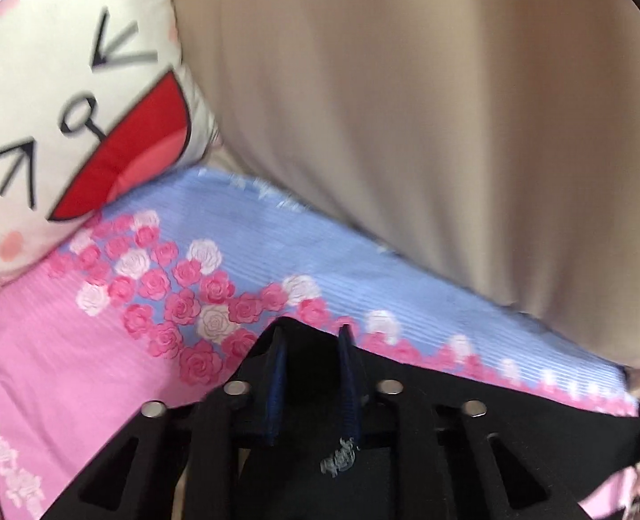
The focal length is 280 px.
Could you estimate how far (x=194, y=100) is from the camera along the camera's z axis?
0.828 feet

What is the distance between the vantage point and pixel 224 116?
0.272 meters

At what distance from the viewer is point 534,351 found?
0.994ft

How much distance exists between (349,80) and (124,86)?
202mm

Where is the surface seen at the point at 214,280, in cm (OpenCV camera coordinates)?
(-10.1, 2.0, 25.1)

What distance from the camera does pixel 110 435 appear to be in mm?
130

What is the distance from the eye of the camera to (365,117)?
0.205 meters

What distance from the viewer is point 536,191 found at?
0.572ft

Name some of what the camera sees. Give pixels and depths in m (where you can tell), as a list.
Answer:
- bed (68, 346)
- printed sheet (269, 242): 0.299 m
- cushion (59, 112)

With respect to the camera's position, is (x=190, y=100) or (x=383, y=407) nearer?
(x=383, y=407)

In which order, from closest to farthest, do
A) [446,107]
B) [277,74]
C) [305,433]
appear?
[305,433]
[446,107]
[277,74]

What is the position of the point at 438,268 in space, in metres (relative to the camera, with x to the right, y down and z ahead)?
(0.147, 0.011, 0.320)

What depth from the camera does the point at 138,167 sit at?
235mm

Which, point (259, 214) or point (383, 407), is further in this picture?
point (259, 214)

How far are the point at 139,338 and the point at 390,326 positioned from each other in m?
0.240

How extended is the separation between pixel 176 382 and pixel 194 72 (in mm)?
312

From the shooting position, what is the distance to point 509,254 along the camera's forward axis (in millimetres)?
246

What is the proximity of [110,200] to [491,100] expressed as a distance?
371 millimetres
